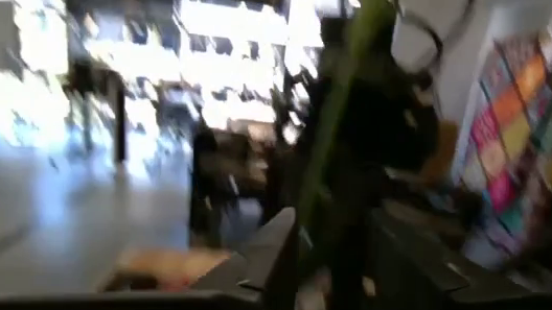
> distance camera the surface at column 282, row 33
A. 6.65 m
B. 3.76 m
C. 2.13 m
B.
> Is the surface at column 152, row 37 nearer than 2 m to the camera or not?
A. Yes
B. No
B.
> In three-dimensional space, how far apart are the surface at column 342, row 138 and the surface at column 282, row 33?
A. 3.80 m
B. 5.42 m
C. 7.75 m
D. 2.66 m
A.
